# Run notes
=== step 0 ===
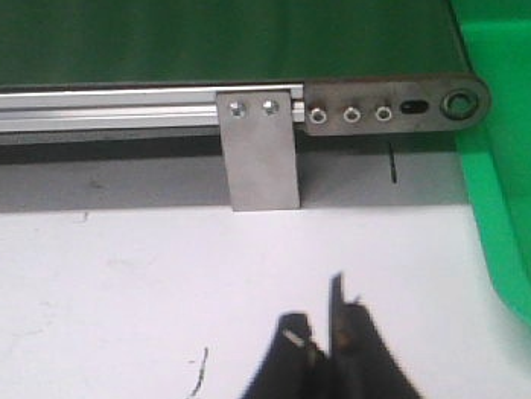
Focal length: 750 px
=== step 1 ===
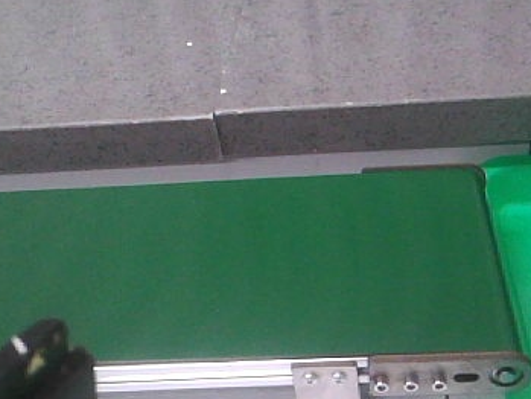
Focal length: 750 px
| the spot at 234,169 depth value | 55.6 centimeters |
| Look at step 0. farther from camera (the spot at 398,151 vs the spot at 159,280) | The spot at 398,151 |
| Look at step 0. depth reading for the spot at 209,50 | 35.3 centimeters |
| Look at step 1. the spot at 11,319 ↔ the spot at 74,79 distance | 22.6 centimeters |
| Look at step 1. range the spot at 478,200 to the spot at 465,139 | 7.6 centimeters |
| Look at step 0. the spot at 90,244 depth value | 36.1 centimeters |
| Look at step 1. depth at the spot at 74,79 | 59.5 centimeters |
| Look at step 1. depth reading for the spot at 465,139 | 52.2 centimeters |
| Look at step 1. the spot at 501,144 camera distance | 52.5 centimeters |
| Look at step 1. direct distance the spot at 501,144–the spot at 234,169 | 19.4 centimeters |
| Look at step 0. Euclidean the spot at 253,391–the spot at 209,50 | 28.0 centimeters |
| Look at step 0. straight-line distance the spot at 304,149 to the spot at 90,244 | 12.1 centimeters |
